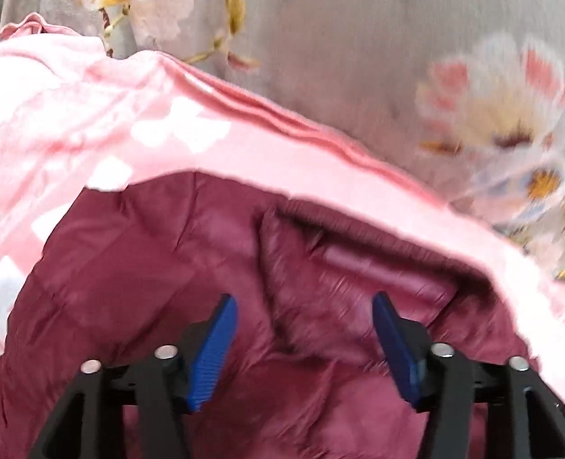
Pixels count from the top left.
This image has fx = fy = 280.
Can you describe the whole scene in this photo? A crumpled maroon cloth lies in front of a pink fabric with a paler pattern, and a grey fabric with a floral print is behind them. Two black gripper fingers with blue pads reach in from the bottom of the view.
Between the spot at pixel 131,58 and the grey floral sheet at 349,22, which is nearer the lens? grey floral sheet at 349,22
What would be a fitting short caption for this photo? Robot gripper above maroon fabric
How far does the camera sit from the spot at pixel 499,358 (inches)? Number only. 8.3
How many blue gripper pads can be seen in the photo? There are two blue gripper pads.
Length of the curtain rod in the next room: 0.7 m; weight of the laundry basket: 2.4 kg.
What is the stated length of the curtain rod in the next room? The curtain rod is stated to be 0.7 m long.
